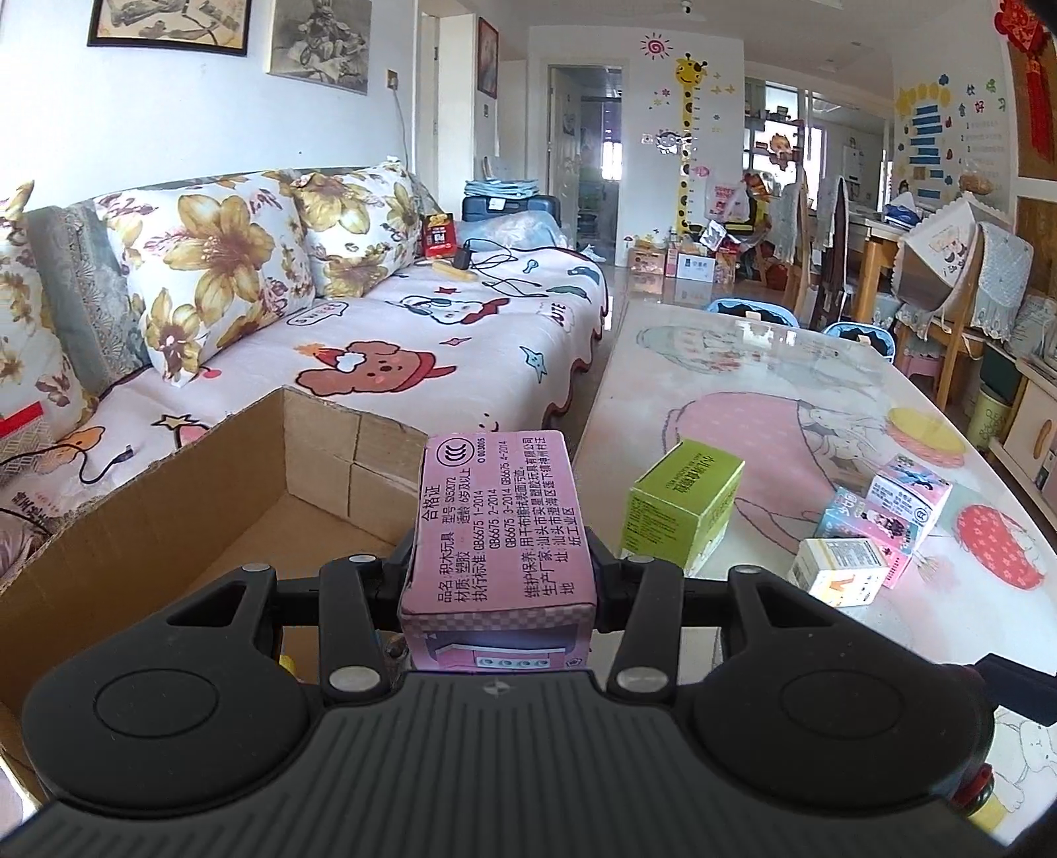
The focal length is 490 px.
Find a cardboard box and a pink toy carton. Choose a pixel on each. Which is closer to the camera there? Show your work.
Cardboard box: at (199, 502), depth ≈ 25.8 cm
Pink toy carton: at (497, 522), depth ≈ 11.7 cm
Compare the depths: 11.7 < 25.8
Answer: pink toy carton
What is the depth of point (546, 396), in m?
0.89
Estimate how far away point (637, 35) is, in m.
2.95
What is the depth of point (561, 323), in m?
1.10
